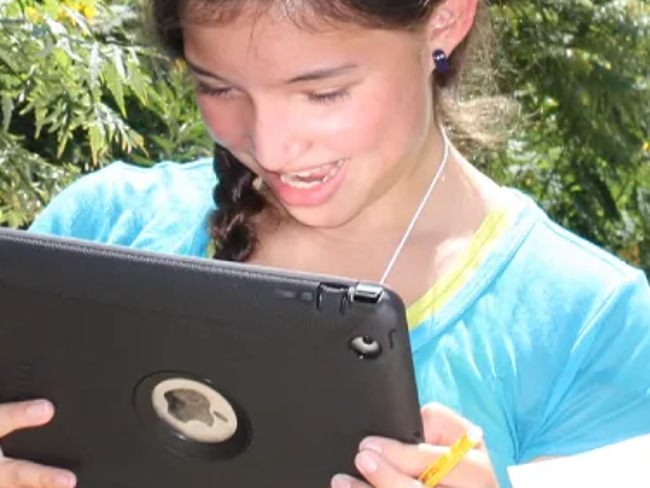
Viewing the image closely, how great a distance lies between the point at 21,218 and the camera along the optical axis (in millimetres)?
2450

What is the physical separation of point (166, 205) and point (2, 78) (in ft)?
2.20

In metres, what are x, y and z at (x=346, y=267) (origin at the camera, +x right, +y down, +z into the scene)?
(0.02, 0.02, 1.82)

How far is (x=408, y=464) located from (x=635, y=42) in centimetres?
403

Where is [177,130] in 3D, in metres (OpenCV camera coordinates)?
(-0.26, -0.20, 3.11)

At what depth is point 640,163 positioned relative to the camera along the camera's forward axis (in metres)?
5.44

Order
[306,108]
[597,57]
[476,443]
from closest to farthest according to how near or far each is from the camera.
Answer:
[476,443], [306,108], [597,57]

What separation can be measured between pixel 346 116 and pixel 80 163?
59.0 inches

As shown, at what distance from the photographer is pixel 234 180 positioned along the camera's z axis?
1.86 meters

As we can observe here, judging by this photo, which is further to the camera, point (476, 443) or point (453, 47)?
point (453, 47)

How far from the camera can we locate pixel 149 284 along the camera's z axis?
4.49ft

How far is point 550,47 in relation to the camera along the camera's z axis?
5.06m

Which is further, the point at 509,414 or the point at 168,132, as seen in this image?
the point at 168,132

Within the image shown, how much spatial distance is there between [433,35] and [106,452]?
59 cm

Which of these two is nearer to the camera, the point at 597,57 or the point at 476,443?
the point at 476,443

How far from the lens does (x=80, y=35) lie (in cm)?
237

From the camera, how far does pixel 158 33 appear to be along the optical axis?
181cm

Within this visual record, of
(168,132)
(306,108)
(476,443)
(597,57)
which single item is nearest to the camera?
(476,443)

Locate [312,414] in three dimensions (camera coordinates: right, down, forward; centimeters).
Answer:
(-1, 13, 139)

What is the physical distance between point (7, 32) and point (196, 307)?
1.04 metres

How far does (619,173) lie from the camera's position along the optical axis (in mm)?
5352

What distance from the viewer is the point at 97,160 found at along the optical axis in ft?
8.36

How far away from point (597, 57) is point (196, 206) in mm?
3343
